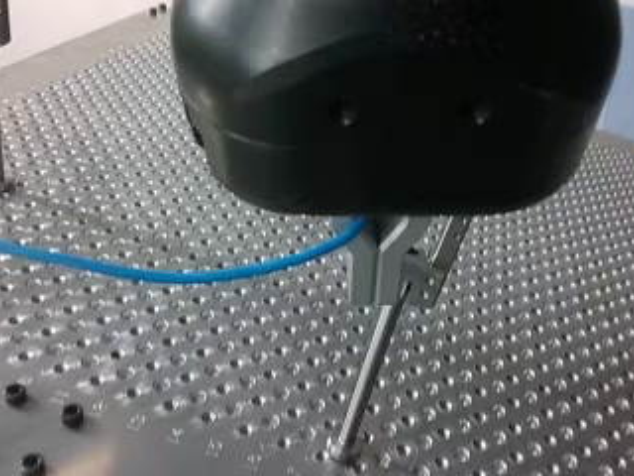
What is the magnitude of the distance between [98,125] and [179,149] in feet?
0.25

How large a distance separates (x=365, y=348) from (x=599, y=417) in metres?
0.15

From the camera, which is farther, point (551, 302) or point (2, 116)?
point (2, 116)

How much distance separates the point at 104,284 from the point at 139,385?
0.278ft

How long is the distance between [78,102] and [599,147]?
2.021 ft

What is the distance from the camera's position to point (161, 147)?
531 millimetres

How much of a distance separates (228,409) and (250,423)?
0.050 ft

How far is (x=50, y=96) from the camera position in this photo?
0.57 metres

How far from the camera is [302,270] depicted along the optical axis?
423 millimetres

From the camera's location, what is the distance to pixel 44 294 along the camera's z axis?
352mm

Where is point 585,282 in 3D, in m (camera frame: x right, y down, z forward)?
(0.218, 0.036, 0.487)

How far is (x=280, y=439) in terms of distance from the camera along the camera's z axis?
300 millimetres

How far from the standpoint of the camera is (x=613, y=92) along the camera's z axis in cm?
109.2

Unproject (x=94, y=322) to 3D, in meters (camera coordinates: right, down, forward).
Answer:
(-0.126, 0.048, 0.342)

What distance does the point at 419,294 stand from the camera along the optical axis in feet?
0.78

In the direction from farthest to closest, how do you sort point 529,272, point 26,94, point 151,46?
point 151,46 > point 26,94 > point 529,272

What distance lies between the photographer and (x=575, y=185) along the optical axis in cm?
65.1

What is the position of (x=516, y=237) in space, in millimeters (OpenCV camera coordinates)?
(175, -1, 528)

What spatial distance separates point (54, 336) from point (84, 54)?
0.44 metres

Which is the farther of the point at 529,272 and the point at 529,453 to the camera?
the point at 529,272

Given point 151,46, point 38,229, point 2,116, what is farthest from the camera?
point 151,46

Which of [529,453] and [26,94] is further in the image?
[26,94]

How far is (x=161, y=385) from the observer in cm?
31.7
